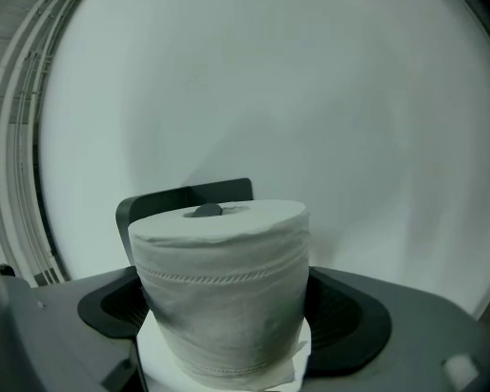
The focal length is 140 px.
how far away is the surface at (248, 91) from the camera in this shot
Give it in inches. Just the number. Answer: 5.0
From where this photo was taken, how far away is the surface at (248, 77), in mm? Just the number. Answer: 124
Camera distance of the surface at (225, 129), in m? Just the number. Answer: 0.141
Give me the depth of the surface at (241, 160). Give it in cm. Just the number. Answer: 14.7
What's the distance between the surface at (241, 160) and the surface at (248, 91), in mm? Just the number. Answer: 73
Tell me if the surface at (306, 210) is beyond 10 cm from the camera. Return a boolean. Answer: True
